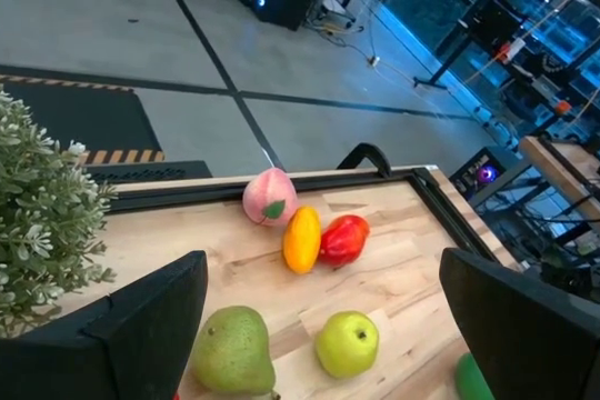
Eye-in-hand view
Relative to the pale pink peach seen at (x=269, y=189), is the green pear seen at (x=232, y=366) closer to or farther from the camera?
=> closer
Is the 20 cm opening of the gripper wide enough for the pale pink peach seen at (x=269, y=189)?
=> Yep
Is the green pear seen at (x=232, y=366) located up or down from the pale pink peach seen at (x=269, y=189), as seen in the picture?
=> down
